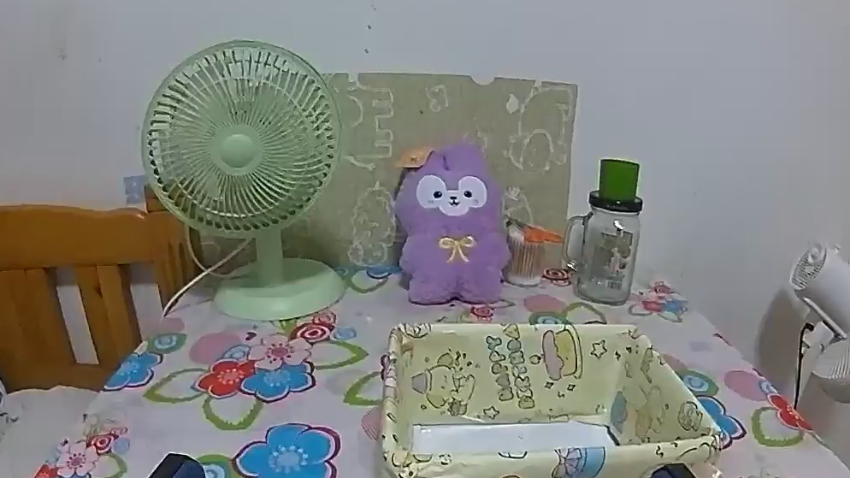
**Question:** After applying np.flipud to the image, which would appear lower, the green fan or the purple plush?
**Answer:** the green fan

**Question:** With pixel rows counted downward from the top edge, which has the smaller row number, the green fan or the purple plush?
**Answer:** the green fan

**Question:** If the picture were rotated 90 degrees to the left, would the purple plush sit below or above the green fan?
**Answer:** above

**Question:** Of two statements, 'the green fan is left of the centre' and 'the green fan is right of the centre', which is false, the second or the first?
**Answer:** the second

